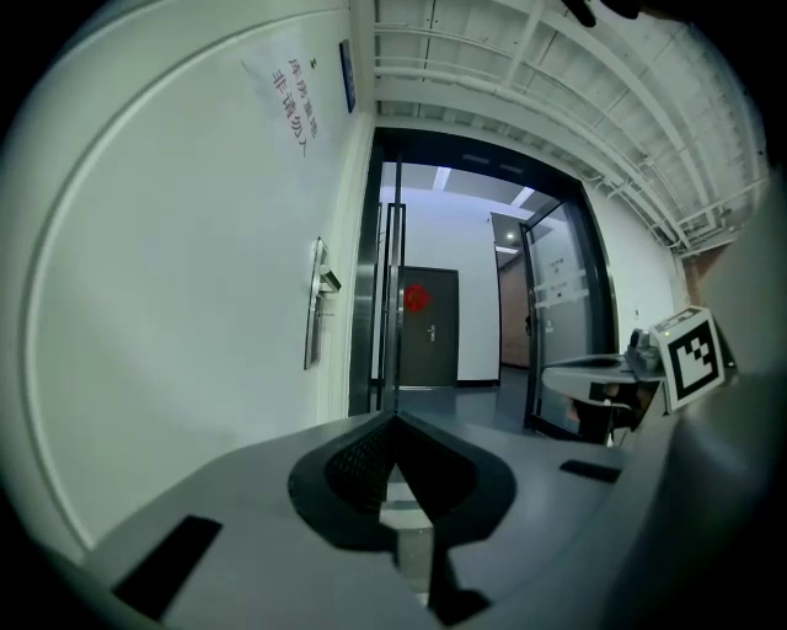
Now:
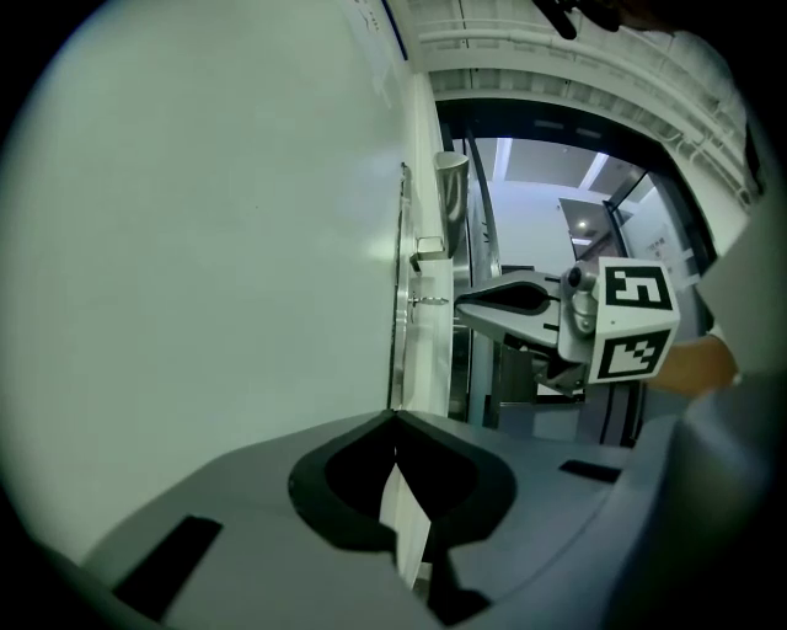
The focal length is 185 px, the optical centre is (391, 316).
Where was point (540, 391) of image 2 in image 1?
[460, 377]
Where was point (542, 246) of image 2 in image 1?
[466, 253]
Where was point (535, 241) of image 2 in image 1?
[461, 249]
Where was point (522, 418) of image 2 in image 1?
[442, 400]
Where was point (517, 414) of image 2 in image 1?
[438, 396]
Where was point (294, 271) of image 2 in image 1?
[274, 312]
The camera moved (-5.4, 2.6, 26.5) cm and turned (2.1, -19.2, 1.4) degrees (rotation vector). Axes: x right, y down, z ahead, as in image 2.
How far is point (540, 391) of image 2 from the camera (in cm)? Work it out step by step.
Same point in image 1: (460, 377)
Lens distortion: too large to triangulate
Depth by eye ≈ 239.2 cm
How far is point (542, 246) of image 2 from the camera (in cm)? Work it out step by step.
Same point in image 1: (466, 253)
Lens distortion: too large to triangulate
Depth by eye ≈ 268.5 cm
